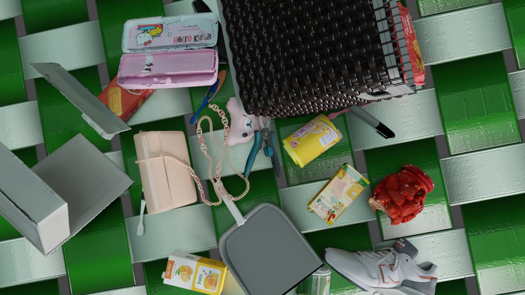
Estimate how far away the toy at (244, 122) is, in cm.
76.7
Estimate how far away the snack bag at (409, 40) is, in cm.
73.8
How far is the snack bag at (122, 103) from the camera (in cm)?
79.0
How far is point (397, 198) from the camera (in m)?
0.676
